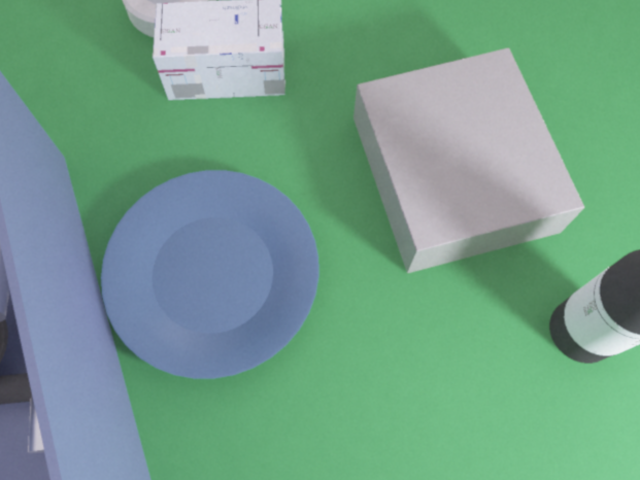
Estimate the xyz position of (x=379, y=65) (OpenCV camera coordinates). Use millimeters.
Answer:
(65, -190, 719)

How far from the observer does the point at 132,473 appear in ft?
1.695

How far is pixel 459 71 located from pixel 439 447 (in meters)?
0.347

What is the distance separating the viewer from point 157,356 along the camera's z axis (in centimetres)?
58.8

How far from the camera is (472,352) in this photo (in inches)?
24.08

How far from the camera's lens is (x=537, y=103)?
70.3 centimetres

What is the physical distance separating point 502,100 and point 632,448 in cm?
32.6

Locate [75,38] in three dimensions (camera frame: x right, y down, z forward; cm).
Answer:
(-27.4, -22.6, 72.8)

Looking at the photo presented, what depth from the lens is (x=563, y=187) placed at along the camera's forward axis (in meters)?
0.599

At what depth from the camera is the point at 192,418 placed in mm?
588

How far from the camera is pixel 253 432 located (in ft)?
1.919

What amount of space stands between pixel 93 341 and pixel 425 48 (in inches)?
18.08

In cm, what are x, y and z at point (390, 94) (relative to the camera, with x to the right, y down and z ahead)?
(6.6, -13.9, 63.2)

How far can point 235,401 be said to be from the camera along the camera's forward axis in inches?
23.37

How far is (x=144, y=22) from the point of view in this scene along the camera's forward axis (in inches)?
27.67
